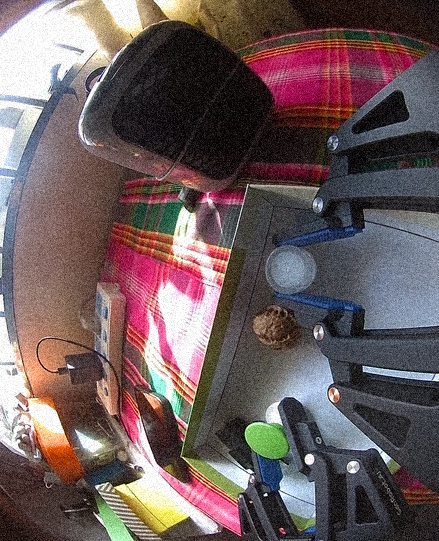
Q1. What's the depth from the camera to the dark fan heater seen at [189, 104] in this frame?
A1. 9.4cm

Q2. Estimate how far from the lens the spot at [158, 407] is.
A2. 20.1cm

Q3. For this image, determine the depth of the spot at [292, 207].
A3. 12.9cm

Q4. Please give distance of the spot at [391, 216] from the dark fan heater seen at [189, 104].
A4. 13.4cm

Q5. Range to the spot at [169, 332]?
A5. 20.5cm

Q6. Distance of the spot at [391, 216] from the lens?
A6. 8.6cm

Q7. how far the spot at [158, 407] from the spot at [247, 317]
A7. 17.1cm

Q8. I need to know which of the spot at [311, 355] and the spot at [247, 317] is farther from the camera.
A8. the spot at [247, 317]

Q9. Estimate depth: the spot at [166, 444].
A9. 19.3cm

